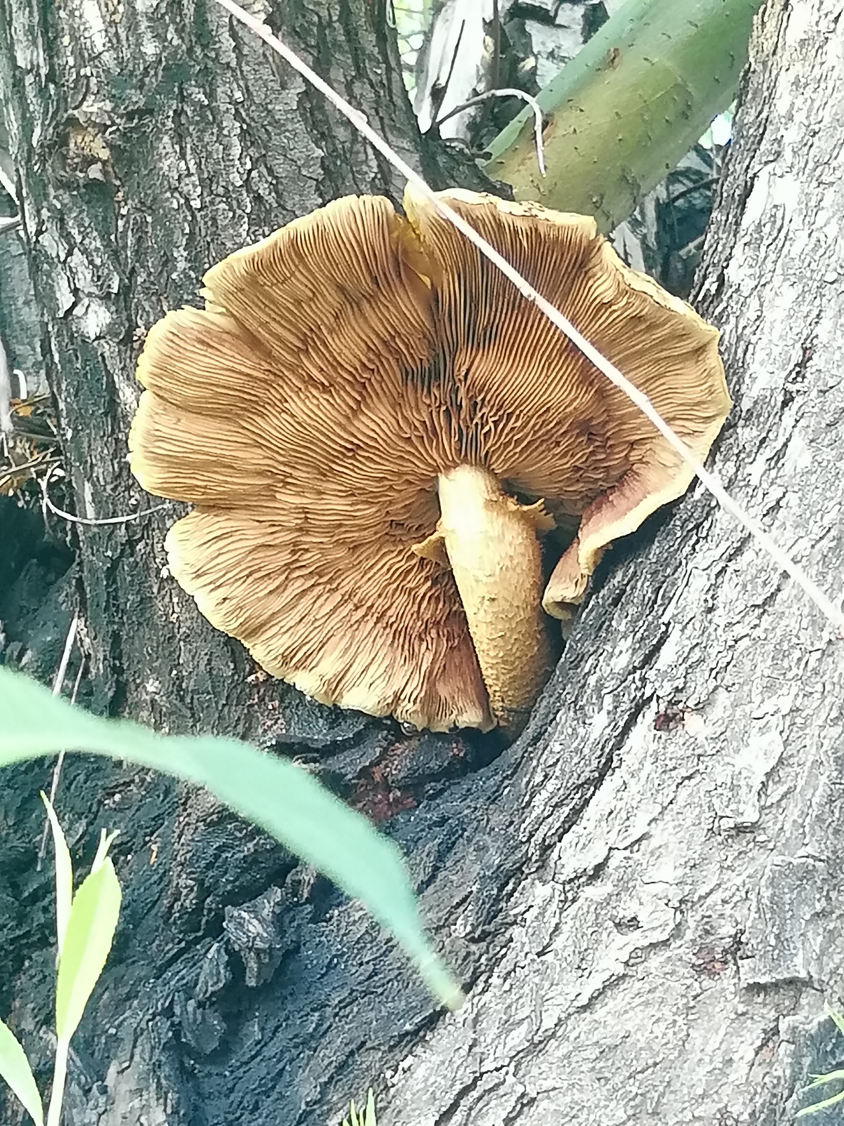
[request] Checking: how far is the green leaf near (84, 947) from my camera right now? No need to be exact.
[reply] approximately 39 cm
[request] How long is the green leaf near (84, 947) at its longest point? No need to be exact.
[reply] approximately 5 cm
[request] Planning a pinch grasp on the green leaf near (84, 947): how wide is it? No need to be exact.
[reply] approximately 1 cm
